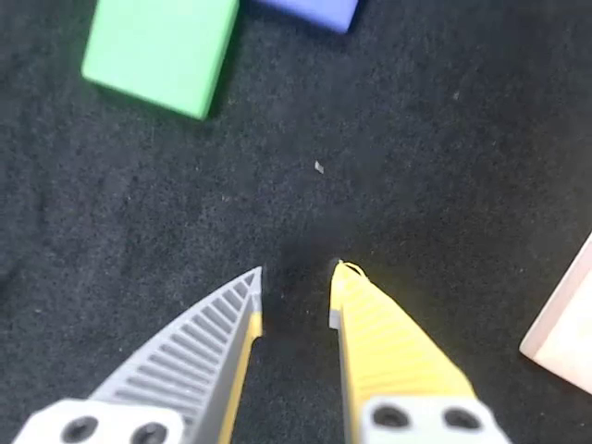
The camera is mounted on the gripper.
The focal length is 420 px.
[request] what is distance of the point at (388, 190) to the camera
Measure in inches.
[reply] about 5.4 inches
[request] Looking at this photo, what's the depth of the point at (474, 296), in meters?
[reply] about 0.144 meters
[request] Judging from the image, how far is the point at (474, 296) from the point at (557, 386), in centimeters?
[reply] about 4.7 centimeters
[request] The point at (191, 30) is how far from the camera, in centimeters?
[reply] about 12.0 centimeters
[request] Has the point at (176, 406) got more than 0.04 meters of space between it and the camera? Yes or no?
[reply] yes
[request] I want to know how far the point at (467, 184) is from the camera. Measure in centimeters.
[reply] about 13.9 centimeters
